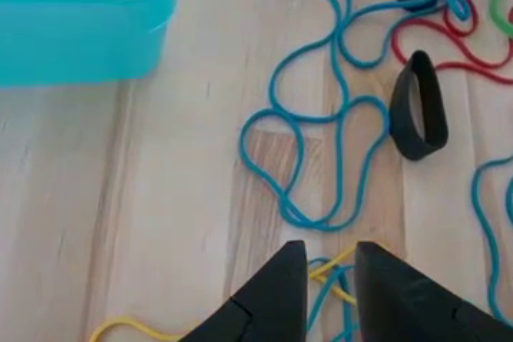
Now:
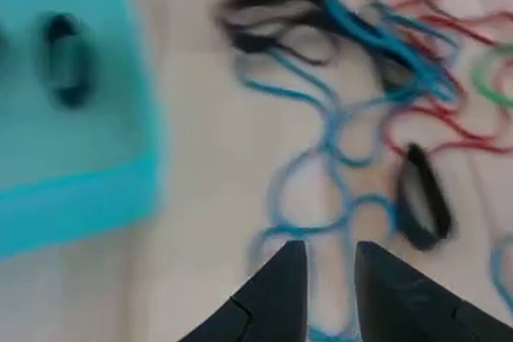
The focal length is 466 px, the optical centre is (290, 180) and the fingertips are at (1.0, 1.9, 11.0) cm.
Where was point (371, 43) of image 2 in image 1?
out of view
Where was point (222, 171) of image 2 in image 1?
[225, 45]
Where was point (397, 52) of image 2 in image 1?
out of view
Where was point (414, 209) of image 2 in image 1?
[410, 119]
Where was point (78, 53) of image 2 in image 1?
out of view
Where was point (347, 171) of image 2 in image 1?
[350, 69]
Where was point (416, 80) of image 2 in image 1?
out of view
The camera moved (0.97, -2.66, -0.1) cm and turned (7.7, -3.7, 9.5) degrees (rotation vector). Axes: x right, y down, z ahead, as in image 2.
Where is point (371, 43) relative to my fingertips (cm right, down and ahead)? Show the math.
Same point in image 1: out of view, so can't triangulate
Depth by eye ≈ 28.2 cm
Right of the camera = (x − centre x) × depth / focal length = (371 − 290) × 28.2 / 466 = 4.9 cm
Down from the camera = (y − centre y) × depth / focal length = (43 − 180) × 28.2 / 466 = -8.3 cm
From the fingertips = (right, down, depth) − fingertips = (4.9, -8.3, 28.2) − (1.0, 1.9, 11.0) = (3.9, -10.2, 17.2) cm
If I closed now, would that point be between the fingertips? no
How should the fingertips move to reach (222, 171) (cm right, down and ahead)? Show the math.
Same point in image 1: (225, 45)
Lens distortion: small
Corrected for the turn = (225, 45) rotated by (-7.7, 3.7, -9.5) degrees = (241, 121)
Disparity in y = 121 − 171 = -50 px
Pixels from centre = 121 − 180 = -59 px
Depth = (focal length × move down − pixels from centre × move ahead) / disparity = (466 × (-2.66) − (-59) × (-0.1)) / (-50) = (-1239.56 − 5.9) / (-50) = -1245.46 / (-50) = 24.9 cm
Right of the camera = (x − centre x) × depth / focal length = (222 − 290) × 24.9 / 466 = -3.6 cm
Down from the camera = (y − centre y) × depth / focal length = (171 − 180) × 24.9 / 466 = -0.5 cm
From the fingertips = (right, down, depth) − fingertips = (-3.6, -0.5, 24.9) − (1.0, 1.9, 11.0) = (-4.6, -2.4, 13.9) cm
If I closed now, would that point be between the fingertips? no
